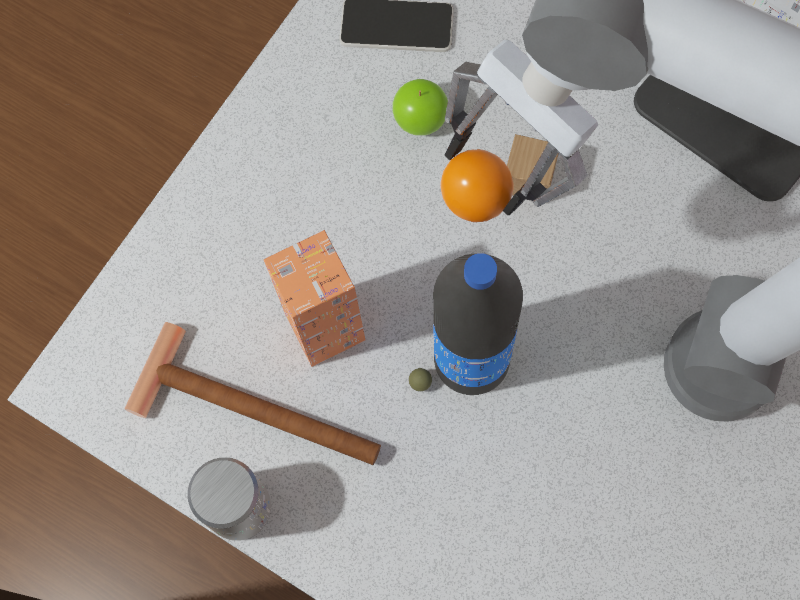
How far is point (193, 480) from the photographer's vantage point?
1278 mm

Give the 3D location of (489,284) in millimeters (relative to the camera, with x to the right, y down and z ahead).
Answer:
(82, -14, 1132)

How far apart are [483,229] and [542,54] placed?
21.40 inches

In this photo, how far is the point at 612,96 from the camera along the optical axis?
4.993ft

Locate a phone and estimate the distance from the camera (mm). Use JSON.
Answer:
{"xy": [397, 25], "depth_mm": 1552}

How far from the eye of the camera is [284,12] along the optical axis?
2.587 meters

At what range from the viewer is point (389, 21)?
1.555 m

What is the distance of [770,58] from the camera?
0.858 metres

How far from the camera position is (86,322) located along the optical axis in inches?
57.14

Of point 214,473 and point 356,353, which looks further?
point 356,353

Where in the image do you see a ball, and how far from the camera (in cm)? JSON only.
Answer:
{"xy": [420, 379], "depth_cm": 139.0}

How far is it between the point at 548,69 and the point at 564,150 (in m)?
0.102

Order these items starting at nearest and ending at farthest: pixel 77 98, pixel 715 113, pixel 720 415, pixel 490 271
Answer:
pixel 490 271
pixel 720 415
pixel 715 113
pixel 77 98

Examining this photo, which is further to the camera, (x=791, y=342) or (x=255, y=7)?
(x=255, y=7)

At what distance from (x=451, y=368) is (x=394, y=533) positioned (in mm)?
199

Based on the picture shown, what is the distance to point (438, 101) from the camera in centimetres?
146.4

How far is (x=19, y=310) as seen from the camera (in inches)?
94.45

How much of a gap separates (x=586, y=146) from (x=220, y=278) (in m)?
0.471

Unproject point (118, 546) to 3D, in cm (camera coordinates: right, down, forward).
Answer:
(-51.5, 45.1, 225.2)
